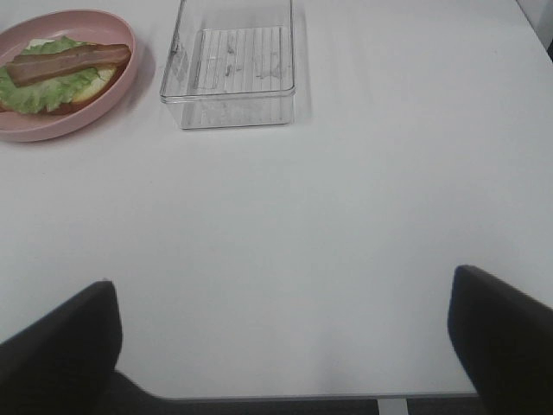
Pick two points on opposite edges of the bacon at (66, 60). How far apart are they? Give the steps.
Real size ≈ 13.1 cm
Edges: (9, 73), (128, 48)
Apparent size = √((128 − 9)² + (73 − 48)²) = 122 px
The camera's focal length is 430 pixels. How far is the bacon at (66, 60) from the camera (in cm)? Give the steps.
Distance from the camera = focal length × real size / apparent size = 430 × 13.1 / 122 = 46.2 cm
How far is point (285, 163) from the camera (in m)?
0.416
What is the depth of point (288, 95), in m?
0.406
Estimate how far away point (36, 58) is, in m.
0.493
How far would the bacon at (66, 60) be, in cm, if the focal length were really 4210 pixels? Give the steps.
Distance from the camera = focal length × real size / apparent size = 4210 × 13.1 / 122 = 452.1 cm
